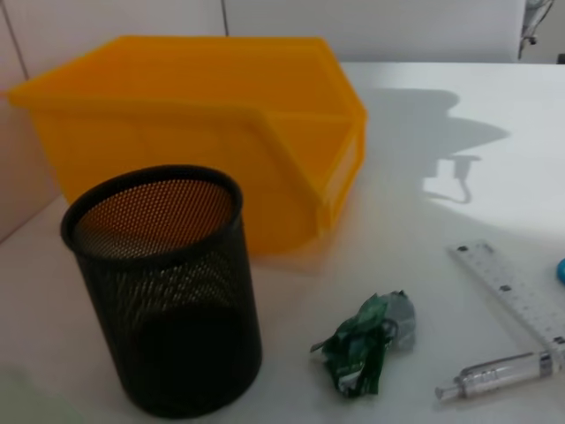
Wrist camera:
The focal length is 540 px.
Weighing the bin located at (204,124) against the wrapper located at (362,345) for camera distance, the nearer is the wrapper.
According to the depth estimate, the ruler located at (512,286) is 331 millimetres from the camera.
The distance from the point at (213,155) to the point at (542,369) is 218 millimetres.
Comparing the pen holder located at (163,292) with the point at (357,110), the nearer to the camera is the pen holder located at (163,292).
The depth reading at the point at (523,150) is 484 millimetres.
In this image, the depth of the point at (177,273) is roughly 226 millimetres.
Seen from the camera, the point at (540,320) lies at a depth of 305 millimetres.
